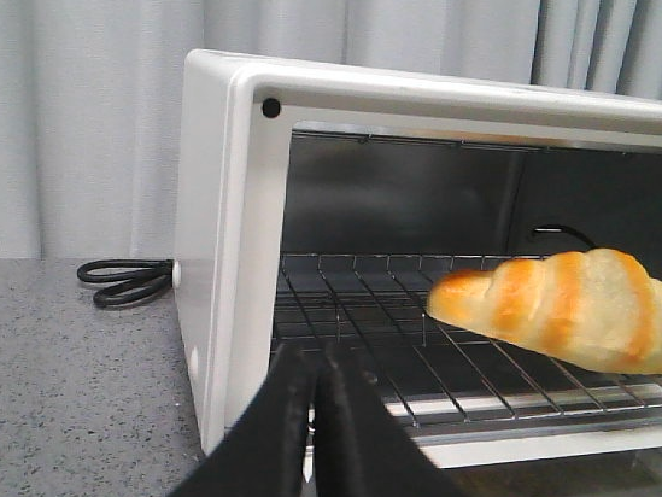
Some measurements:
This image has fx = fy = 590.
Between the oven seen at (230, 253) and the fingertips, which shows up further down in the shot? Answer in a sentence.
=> The fingertips are further down in the shot.
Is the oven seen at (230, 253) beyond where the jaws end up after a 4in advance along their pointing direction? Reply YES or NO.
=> YES
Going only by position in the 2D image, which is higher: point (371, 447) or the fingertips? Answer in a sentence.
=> The fingertips are higher in the 2D image.
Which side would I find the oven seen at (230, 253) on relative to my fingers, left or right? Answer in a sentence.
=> From the hand's current position, the oven seen at (230, 253) is to the left.
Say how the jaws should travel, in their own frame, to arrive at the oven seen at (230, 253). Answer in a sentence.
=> The fingertips will meet the oven seen at (230, 253) after a gripper-frame move of 1.3in left, 1.2in down and 5.2in forward.
